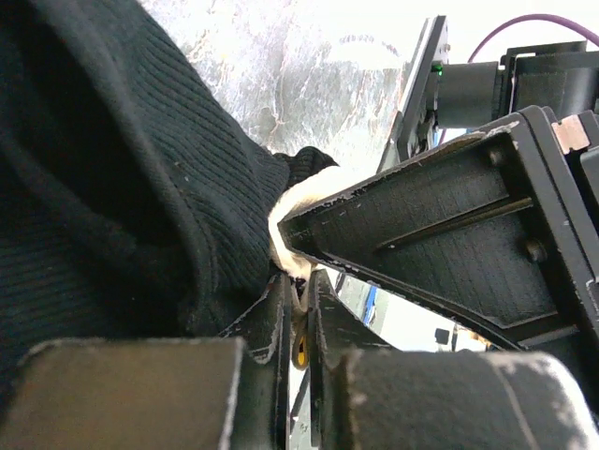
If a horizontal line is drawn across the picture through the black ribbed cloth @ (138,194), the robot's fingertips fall below it.
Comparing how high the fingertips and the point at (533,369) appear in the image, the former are higher.
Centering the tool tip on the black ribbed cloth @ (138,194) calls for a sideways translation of 4.0 centimeters to the left.
